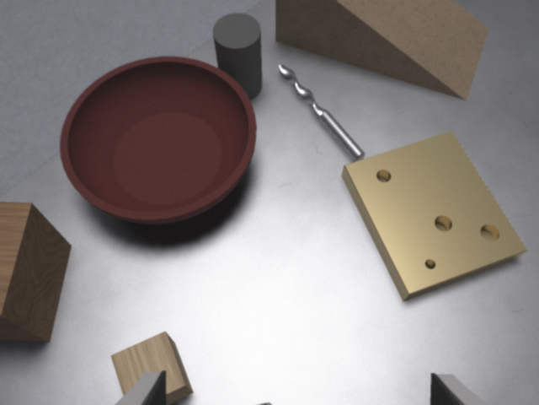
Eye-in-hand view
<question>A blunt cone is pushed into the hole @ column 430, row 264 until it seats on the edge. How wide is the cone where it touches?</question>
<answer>0.2 inches</answer>
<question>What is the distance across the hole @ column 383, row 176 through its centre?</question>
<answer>0.3 inches</answer>
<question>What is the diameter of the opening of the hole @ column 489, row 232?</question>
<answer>0.4 inches</answer>
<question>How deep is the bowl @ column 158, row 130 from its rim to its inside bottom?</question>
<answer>0.9 inches</answer>
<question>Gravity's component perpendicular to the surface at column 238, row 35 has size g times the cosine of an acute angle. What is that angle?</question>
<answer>0°</answer>
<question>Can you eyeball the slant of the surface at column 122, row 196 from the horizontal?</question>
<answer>38°</answer>
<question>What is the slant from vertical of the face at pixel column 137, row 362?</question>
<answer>90°</answer>
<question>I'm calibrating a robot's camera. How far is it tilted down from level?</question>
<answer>63°</answer>
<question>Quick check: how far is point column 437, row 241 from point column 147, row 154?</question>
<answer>6.3 inches</answer>
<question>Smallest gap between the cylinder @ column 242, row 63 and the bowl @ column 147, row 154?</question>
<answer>0.2 inches</answer>
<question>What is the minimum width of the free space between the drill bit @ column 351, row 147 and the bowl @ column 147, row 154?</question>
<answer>1.7 inches</answer>
